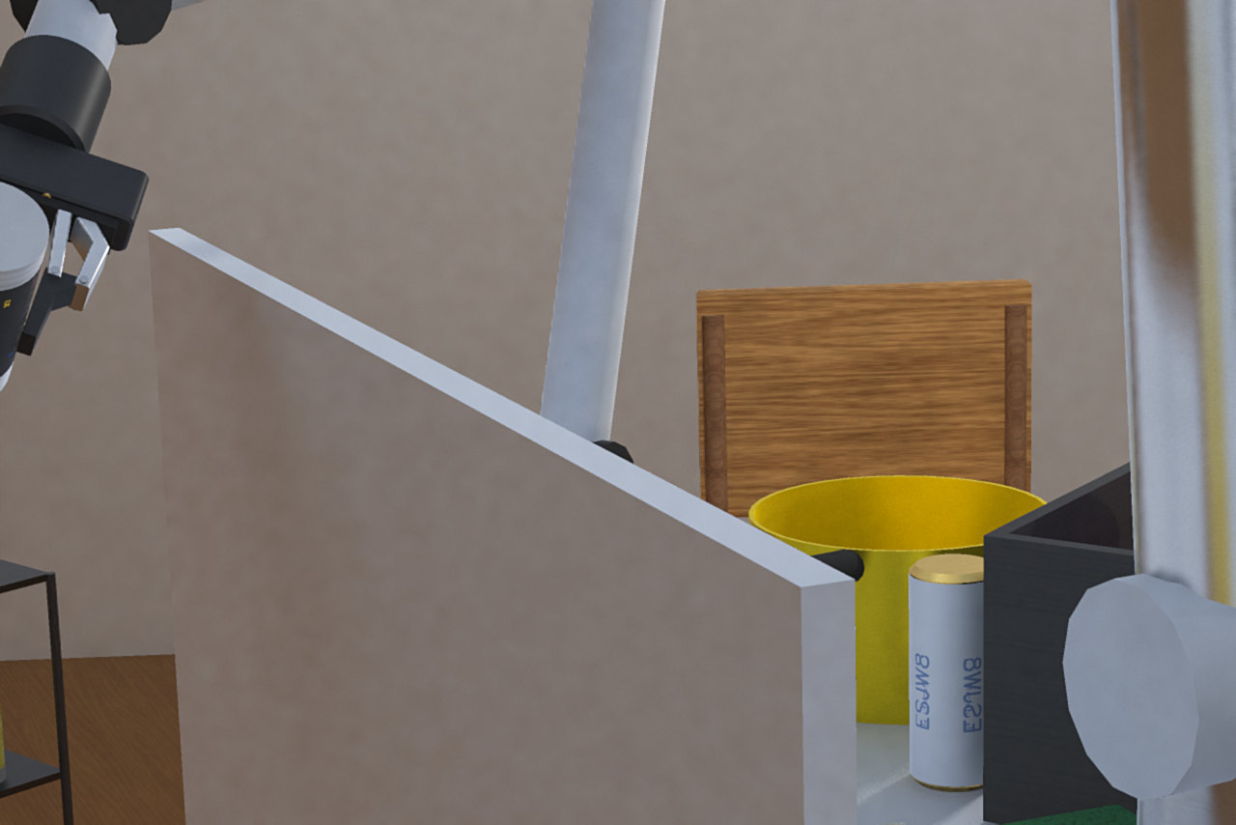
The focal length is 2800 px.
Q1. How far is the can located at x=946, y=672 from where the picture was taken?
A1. Roughly 1.64 meters.

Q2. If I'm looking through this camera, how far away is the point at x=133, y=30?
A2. The camera is 1.53 meters from the point at x=133, y=30.

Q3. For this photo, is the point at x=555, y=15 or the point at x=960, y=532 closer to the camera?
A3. The point at x=960, y=532 is the nearer one.

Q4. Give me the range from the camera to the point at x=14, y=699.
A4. 4.71 meters or so.

